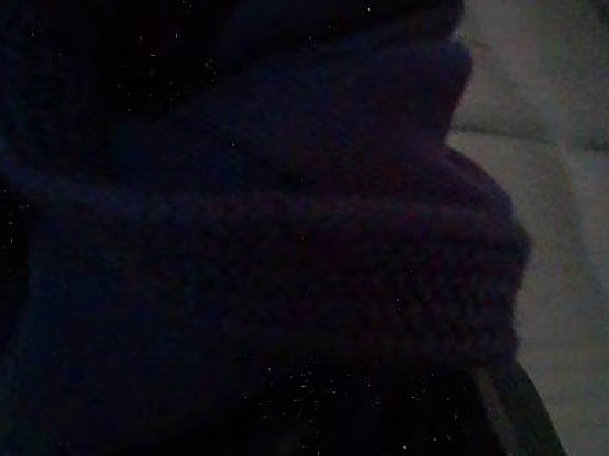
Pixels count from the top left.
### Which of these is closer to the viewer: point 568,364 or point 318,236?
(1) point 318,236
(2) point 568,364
1

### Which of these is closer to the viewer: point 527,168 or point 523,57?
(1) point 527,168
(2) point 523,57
1

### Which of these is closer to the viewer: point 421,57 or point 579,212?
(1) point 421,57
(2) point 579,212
1

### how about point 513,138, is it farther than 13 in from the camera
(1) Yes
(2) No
1

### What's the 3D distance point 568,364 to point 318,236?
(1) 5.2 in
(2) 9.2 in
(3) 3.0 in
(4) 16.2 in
4

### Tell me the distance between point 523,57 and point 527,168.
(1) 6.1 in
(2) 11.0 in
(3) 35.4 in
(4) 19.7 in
1

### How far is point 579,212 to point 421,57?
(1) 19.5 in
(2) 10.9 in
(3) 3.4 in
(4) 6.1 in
1

